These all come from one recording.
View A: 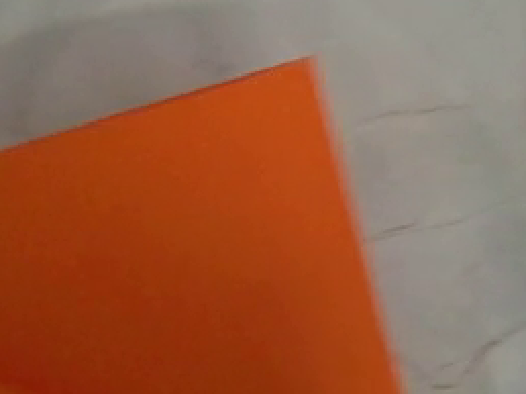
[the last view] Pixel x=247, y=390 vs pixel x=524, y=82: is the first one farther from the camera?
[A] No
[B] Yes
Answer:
A
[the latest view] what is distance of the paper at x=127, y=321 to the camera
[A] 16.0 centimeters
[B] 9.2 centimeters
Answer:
B
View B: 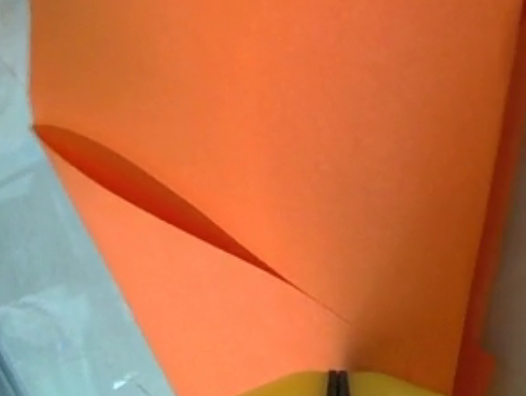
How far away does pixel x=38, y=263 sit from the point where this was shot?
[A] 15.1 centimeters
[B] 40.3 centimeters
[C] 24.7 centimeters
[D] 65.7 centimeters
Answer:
C
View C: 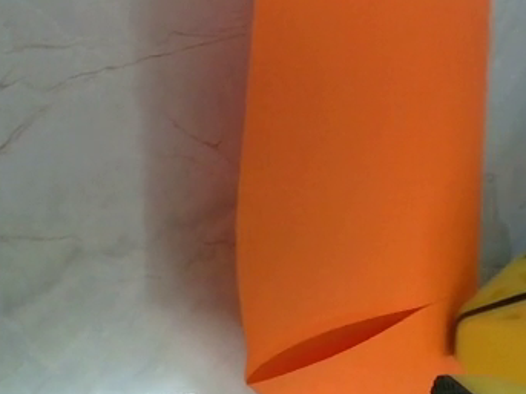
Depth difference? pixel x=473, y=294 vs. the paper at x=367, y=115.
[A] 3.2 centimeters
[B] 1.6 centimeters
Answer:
A
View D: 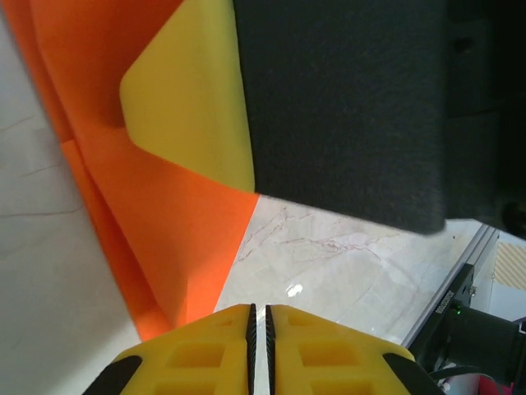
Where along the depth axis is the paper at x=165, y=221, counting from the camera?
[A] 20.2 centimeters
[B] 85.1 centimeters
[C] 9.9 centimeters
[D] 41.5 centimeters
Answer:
C
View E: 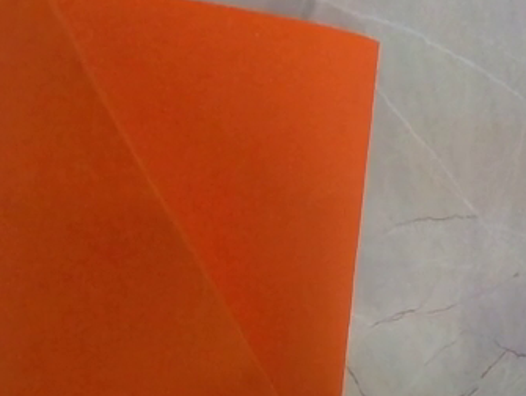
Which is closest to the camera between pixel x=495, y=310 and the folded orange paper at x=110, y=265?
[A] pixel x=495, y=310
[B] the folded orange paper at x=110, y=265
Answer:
B
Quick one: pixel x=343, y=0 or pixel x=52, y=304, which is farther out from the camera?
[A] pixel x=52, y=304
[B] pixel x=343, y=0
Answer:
B
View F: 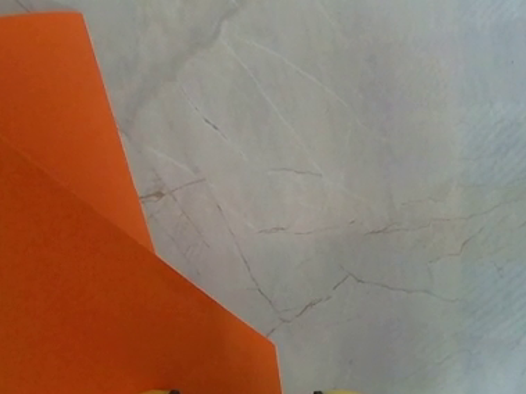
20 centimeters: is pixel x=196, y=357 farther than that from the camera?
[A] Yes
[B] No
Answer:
B
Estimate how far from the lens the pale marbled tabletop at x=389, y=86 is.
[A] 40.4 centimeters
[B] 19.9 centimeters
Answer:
B
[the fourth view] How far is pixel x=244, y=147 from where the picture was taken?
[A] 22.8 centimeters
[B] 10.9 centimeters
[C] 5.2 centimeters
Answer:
C
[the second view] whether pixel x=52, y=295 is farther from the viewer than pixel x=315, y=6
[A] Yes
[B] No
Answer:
A
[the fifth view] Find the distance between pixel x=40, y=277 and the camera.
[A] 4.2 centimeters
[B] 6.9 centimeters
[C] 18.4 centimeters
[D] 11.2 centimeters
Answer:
B
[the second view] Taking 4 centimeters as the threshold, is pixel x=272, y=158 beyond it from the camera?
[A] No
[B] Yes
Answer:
B
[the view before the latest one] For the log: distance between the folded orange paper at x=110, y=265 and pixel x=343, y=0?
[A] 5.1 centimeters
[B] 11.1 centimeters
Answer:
A
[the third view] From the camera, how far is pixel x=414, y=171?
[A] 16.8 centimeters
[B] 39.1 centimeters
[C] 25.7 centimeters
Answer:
A
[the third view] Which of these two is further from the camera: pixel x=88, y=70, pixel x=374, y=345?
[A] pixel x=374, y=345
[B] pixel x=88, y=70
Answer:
A
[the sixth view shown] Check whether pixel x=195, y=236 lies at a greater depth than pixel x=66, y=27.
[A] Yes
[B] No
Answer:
A
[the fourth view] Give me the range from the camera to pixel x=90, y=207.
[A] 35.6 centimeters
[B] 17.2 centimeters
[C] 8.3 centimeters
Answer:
C
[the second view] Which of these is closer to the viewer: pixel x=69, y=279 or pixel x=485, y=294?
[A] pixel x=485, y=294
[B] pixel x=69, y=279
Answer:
A
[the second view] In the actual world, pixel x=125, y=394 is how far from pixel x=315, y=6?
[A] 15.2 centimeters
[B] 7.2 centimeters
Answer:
A
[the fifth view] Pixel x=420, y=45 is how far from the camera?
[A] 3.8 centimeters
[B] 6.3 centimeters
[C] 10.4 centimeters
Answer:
C
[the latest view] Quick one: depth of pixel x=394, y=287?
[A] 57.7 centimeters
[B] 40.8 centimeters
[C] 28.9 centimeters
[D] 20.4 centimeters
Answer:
D
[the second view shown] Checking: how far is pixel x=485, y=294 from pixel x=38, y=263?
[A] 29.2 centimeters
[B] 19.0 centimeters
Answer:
B
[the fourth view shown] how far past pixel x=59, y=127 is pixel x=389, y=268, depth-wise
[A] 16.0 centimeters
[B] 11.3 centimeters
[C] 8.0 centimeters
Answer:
A
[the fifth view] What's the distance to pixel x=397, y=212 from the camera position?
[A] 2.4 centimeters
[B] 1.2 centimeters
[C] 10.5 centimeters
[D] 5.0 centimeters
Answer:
C
